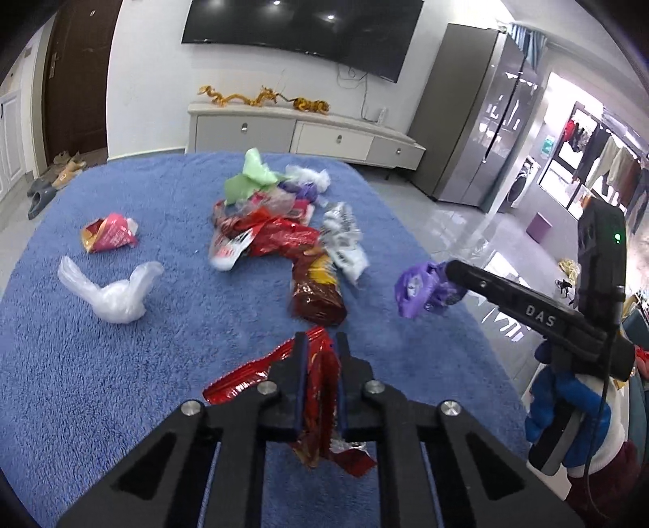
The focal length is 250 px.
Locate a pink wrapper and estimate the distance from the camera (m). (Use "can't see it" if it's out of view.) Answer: column 109, row 233, 0.188 meters
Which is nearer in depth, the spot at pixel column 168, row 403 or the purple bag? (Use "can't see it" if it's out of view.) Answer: The spot at pixel column 168, row 403.
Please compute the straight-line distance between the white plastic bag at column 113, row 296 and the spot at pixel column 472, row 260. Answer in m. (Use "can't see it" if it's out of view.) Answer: About 1.710 meters.
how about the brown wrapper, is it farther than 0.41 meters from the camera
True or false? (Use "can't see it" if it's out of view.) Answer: False.
